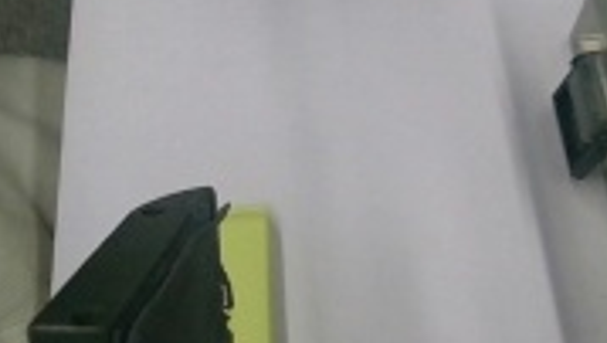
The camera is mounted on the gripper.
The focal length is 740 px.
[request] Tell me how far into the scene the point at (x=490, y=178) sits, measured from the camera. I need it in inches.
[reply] It's 8.2 inches away.
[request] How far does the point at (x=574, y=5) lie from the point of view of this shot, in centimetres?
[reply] 23.1 centimetres or so.
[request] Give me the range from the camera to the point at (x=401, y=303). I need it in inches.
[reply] It's 7.7 inches away.
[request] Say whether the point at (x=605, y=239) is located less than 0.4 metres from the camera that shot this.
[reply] yes
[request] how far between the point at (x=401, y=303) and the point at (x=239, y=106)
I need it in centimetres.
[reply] The distance is about 7.6 centimetres.
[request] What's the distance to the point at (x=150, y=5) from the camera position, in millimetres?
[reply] Looks like 241 millimetres.
